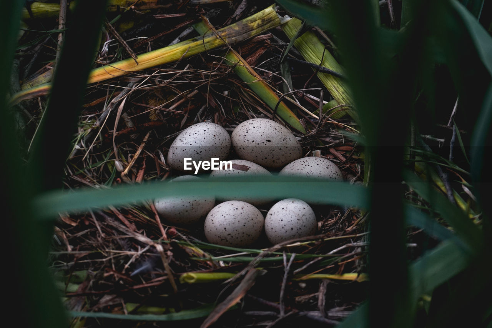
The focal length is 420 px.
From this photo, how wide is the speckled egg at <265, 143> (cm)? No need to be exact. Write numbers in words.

Three centimetres.

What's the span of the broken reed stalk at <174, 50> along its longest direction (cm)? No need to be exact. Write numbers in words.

Twenty-one centimetres.

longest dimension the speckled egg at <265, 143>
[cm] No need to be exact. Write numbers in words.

Five centimetres.

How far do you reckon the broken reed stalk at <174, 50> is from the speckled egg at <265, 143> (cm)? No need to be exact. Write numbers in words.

Ten centimetres.

